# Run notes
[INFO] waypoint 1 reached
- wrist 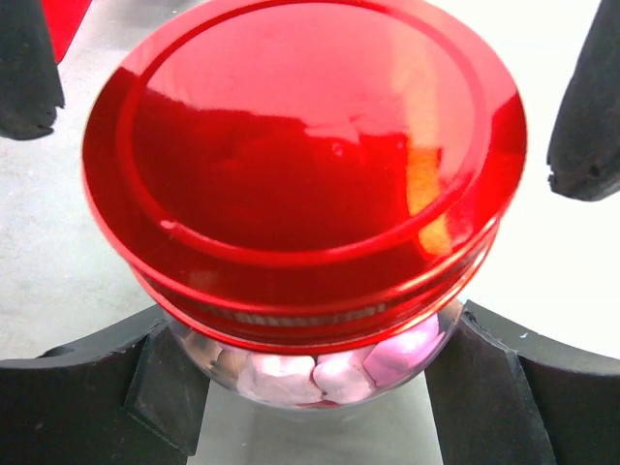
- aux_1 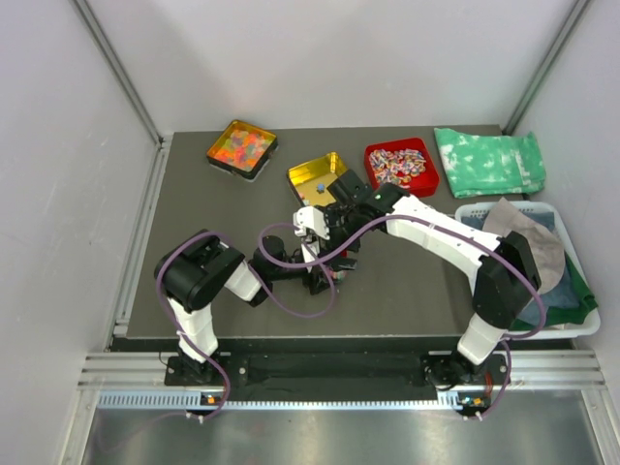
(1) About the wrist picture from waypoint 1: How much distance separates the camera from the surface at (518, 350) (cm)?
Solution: The surface at (518, 350) sits about 7.4cm away.
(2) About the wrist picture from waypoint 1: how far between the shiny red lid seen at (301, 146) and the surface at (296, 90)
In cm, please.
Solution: approx 1.0cm
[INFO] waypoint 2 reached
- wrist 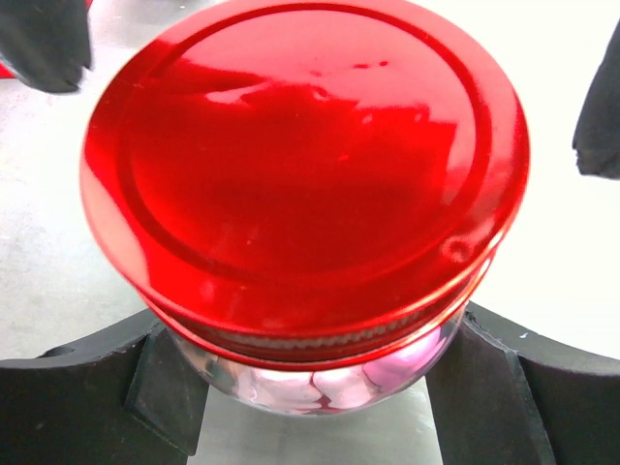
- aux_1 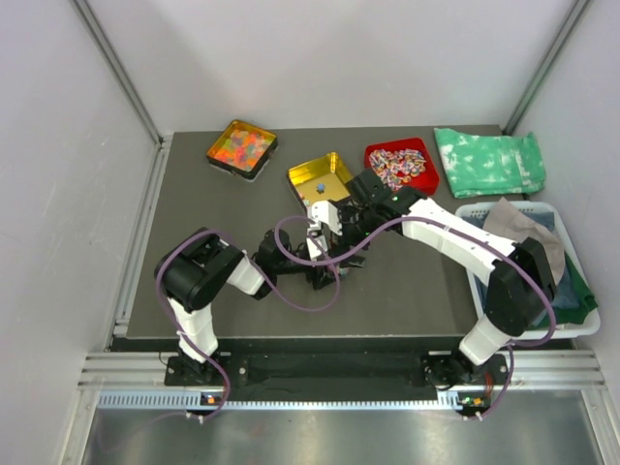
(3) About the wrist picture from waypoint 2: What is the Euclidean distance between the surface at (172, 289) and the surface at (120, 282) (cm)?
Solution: roughly 15.7cm
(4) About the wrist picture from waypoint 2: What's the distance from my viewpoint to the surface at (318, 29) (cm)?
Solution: Depth: 6.4cm.
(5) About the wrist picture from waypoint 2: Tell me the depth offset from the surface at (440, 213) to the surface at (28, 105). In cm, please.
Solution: The surface at (28, 105) sits 18.9cm further back.
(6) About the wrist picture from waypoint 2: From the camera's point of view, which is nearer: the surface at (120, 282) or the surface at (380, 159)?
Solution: The closer one is the surface at (380, 159).
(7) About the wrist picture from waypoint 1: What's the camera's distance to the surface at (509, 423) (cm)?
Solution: I'd estimate 7.2cm.
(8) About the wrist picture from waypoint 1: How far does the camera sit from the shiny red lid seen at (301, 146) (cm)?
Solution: I'd estimate 5.2cm.
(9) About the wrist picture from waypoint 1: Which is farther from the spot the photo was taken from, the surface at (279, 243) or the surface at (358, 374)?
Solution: The surface at (358, 374), by depth.
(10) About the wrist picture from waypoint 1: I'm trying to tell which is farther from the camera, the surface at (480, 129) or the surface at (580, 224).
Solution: That would be the surface at (580, 224).
